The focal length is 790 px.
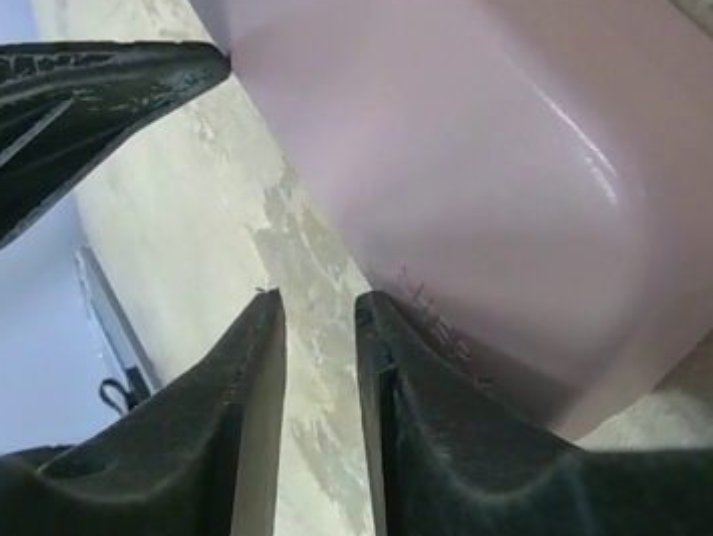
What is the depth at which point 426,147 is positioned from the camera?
0.118 metres

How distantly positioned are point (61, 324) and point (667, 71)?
0.884 m

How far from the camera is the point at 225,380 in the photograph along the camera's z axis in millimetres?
98

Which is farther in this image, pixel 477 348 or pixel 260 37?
pixel 260 37

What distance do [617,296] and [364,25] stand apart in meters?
0.059

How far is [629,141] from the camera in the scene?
86 millimetres

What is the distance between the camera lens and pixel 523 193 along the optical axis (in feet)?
0.330

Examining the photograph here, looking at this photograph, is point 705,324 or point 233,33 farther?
point 233,33

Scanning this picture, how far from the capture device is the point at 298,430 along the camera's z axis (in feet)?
1.067

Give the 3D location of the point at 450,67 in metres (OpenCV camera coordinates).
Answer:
(0.013, -0.027, 0.105)

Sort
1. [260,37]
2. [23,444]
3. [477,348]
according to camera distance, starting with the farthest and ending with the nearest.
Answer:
[23,444]
[260,37]
[477,348]

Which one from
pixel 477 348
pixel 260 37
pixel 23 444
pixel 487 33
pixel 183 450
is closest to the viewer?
pixel 183 450

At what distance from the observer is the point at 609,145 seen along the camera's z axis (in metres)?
0.087

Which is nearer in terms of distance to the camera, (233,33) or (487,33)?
(487,33)

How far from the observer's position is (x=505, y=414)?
8.6 centimetres

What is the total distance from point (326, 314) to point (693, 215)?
0.177 m

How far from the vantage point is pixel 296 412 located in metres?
0.317

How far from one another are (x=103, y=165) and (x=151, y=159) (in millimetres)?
170

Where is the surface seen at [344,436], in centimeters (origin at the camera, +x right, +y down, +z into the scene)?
(-0.4, 5.7, 27.6)

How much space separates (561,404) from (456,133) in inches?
1.56

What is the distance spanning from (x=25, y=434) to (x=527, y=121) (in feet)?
3.208

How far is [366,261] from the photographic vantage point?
15.0cm

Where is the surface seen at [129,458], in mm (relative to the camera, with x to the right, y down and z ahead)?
(-21, 18, 74)
